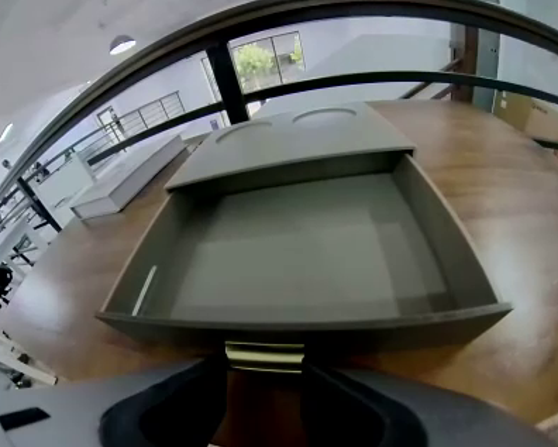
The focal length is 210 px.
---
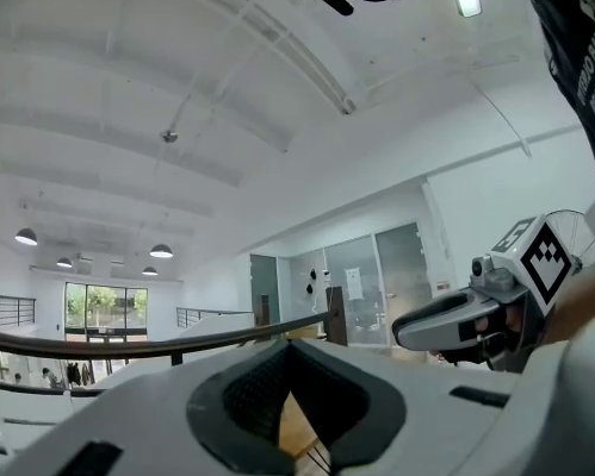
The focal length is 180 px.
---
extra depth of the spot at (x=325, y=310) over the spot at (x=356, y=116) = 2.176 metres
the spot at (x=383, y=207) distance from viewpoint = 3.843 metres
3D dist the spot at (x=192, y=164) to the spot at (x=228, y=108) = 1.544 metres
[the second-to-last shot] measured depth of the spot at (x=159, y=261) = 0.176 metres
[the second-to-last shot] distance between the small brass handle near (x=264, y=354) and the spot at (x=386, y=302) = 0.082 metres
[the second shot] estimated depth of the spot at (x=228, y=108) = 2.197 metres
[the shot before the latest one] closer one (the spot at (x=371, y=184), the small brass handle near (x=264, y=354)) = The small brass handle near (x=264, y=354)
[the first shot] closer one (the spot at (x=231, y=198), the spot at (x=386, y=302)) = The spot at (x=386, y=302)
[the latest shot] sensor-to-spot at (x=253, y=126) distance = 2.524 metres
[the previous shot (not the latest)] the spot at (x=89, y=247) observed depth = 0.266 metres
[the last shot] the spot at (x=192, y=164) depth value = 3.186 metres
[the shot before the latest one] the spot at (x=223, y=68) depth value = 0.517 metres
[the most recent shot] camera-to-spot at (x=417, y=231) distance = 3.352 metres
